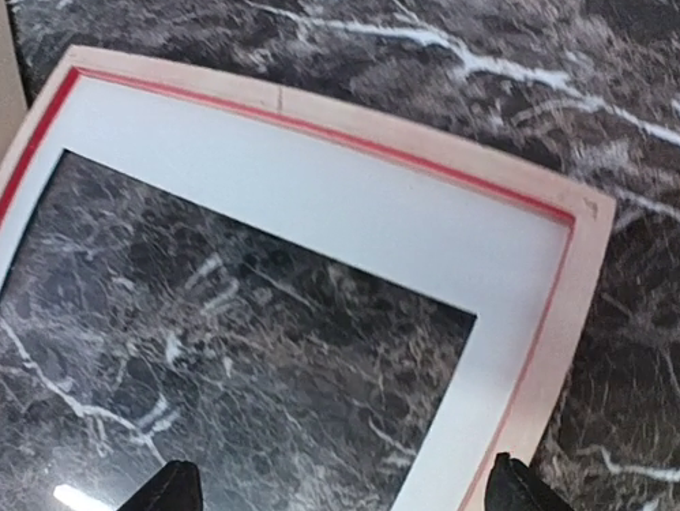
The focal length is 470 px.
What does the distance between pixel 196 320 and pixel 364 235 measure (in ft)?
0.293

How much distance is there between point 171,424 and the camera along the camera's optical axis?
0.205 meters

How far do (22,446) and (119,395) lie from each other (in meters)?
0.087

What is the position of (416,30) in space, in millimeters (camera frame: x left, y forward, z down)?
(-41, 232, -122)

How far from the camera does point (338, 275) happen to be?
20.7cm

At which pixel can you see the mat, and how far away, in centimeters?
(327, 195), 21.4 centimeters

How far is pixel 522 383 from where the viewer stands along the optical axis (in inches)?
6.57

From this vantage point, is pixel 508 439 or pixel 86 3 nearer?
pixel 508 439

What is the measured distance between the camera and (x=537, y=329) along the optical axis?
18.0 centimetres

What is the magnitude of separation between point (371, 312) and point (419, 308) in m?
0.021

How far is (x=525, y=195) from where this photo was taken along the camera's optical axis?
0.600 feet

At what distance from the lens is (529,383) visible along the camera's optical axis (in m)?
0.166

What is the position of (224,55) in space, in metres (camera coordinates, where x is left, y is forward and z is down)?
(0.068, 0.252, -0.118)

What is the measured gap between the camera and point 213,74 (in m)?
0.224

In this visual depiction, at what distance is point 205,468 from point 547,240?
0.609ft

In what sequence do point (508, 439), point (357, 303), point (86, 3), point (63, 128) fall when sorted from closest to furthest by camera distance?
point (508, 439), point (357, 303), point (63, 128), point (86, 3)

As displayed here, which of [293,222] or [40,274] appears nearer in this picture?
[293,222]

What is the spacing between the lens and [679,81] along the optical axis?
0.647ft
